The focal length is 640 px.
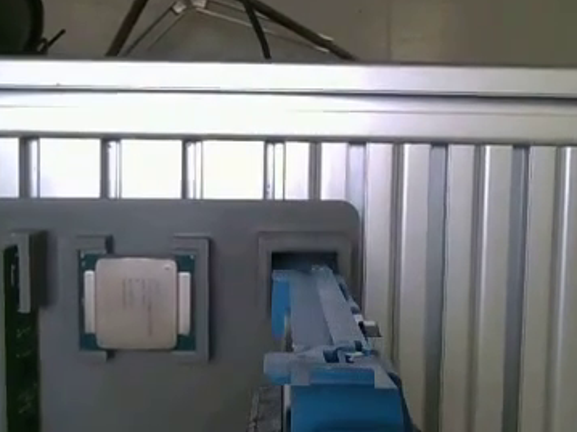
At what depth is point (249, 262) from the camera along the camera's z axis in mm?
300

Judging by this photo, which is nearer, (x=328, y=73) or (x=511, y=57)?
(x=328, y=73)

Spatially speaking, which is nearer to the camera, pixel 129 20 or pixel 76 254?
pixel 76 254

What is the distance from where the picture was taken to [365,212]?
1.020 ft

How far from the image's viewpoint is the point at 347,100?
1.012ft

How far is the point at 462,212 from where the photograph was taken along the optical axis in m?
0.31

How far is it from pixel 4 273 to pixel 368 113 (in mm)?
182

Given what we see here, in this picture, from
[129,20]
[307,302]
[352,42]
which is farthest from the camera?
[352,42]

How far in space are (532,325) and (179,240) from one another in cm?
17.8

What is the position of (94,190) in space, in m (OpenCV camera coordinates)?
(-0.093, -0.012, 0.302)

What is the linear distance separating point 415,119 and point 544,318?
0.386 ft

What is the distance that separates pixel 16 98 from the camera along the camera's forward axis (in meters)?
0.30

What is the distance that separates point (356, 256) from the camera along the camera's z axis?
302 mm

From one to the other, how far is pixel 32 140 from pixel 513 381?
0.26m

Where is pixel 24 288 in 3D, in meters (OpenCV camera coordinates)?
(-0.115, 0.032, 0.275)

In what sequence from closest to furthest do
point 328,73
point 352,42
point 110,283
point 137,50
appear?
point 110,283
point 328,73
point 137,50
point 352,42

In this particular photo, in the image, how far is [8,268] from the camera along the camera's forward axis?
0.27 meters

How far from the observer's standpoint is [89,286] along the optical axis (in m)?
0.29

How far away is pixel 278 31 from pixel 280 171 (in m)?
0.79

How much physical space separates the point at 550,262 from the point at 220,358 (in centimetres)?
16.8

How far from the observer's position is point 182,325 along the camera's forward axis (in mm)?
291

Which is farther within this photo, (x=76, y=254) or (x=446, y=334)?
(x=446, y=334)

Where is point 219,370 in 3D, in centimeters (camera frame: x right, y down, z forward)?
(-3.3, 7.3, 30.2)
